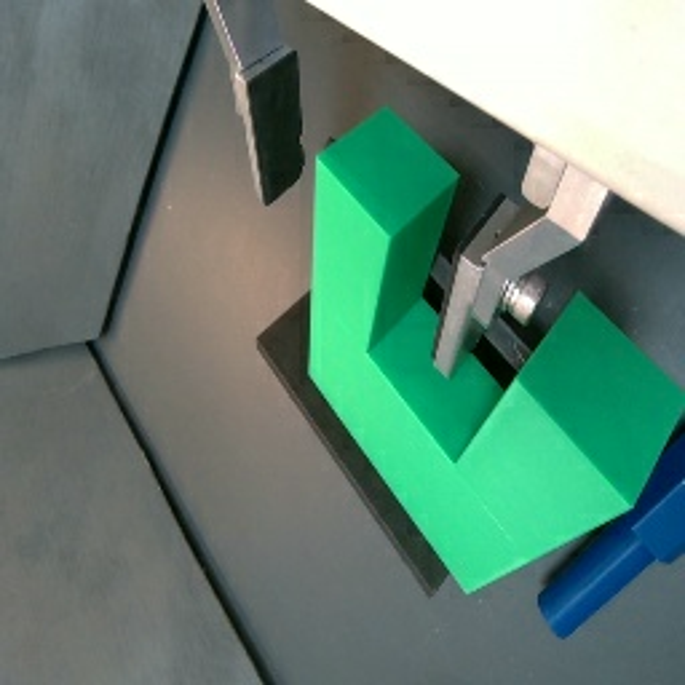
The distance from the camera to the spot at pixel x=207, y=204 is 27.4 centimetres.
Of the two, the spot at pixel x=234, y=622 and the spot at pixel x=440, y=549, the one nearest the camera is the spot at pixel x=440, y=549.
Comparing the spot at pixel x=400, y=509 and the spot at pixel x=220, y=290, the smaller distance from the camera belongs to the spot at pixel x=400, y=509.
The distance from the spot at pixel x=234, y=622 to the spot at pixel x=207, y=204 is 21.5 centimetres.
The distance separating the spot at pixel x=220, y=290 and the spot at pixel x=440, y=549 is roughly 18.0 centimetres.
